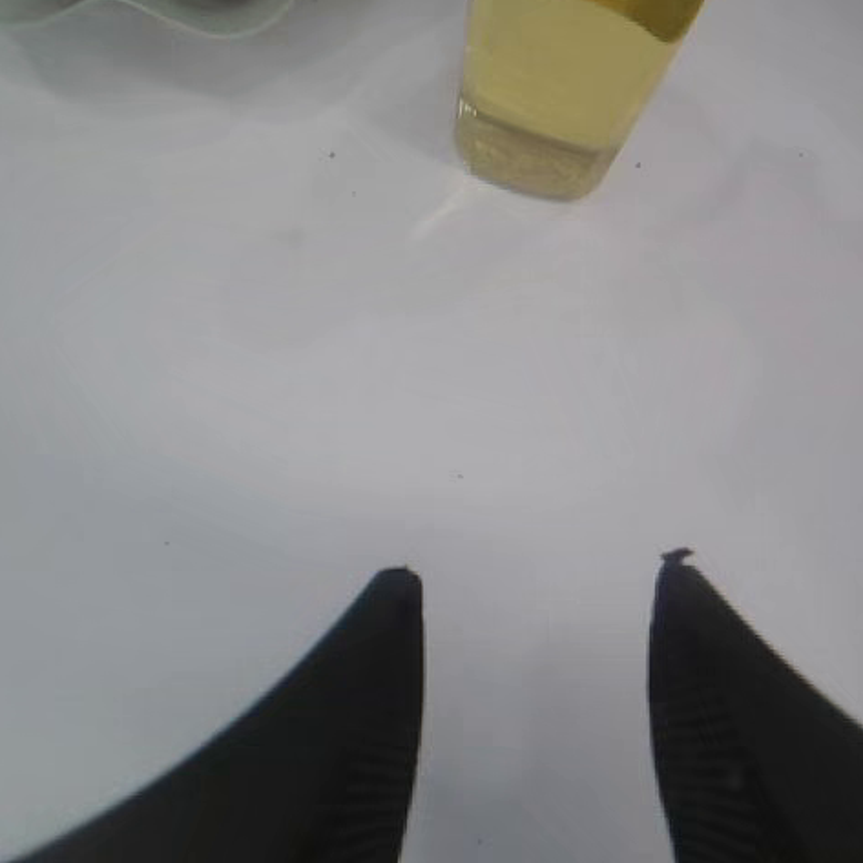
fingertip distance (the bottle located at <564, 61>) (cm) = 18
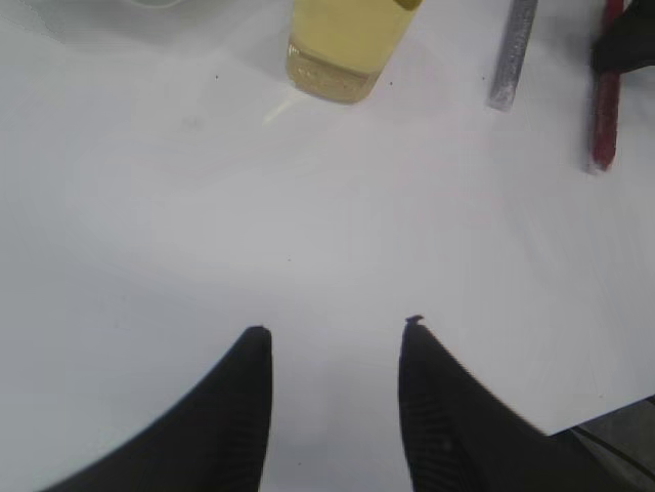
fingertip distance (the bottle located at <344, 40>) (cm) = 20
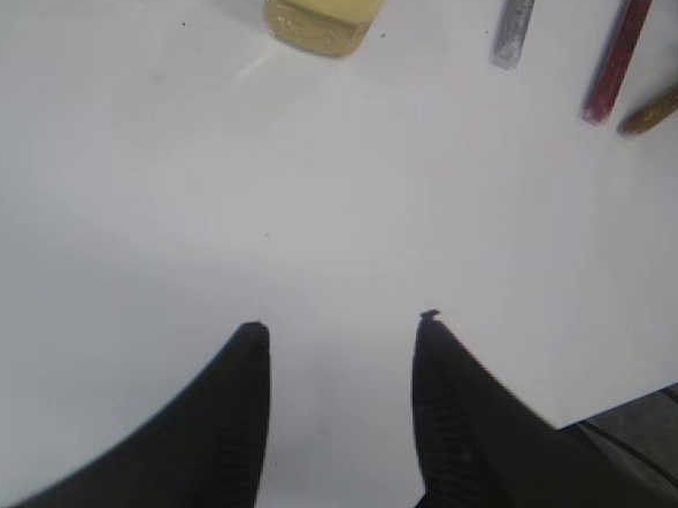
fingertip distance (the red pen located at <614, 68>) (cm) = 32
